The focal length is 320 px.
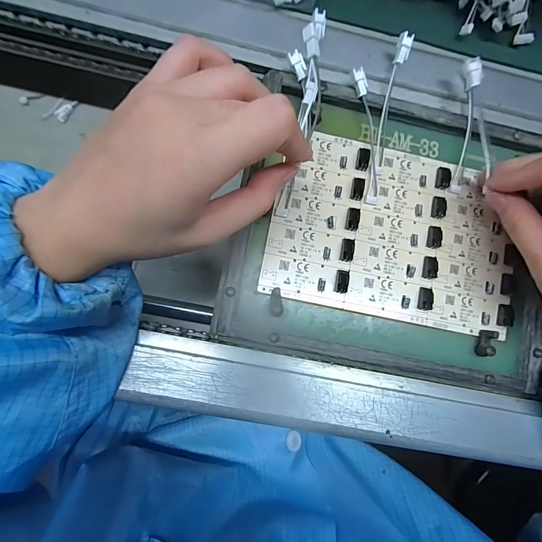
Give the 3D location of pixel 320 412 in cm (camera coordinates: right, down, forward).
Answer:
(3.4, 9.8, 21.8)

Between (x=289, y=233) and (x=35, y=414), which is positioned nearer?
(x=35, y=414)

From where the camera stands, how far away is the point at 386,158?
0.848 ft

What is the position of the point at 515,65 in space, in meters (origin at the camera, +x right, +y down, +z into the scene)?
(0.207, -0.173, 0.281)

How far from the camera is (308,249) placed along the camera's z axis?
0.800 ft

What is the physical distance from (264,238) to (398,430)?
167 millimetres

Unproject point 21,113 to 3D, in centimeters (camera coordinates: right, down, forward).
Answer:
(-25.9, -16.3, 34.4)

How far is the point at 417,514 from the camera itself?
0.853 feet

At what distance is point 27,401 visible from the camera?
175 mm

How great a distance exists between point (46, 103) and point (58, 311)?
32.0 cm

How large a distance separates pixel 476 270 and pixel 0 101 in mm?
481

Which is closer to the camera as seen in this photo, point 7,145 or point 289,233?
point 289,233

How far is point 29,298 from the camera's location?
142mm

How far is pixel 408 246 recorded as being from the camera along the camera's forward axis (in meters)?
0.250

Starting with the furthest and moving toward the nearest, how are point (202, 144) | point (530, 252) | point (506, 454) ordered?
point (506, 454) → point (530, 252) → point (202, 144)

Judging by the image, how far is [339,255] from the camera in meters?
0.245

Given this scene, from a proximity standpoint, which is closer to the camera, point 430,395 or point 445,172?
point 430,395

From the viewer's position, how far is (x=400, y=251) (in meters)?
0.250

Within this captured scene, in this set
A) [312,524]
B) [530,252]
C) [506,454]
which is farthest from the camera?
[312,524]

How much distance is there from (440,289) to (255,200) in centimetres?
16.8

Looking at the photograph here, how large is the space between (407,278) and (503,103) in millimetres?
164

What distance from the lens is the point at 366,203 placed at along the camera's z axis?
0.825ft

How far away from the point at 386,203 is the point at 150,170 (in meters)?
0.185
